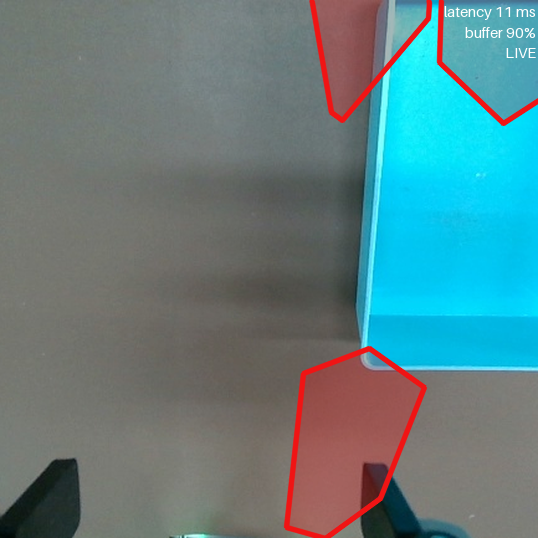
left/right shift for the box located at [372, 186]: Right by 108 mm.
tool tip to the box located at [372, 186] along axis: 244 mm.
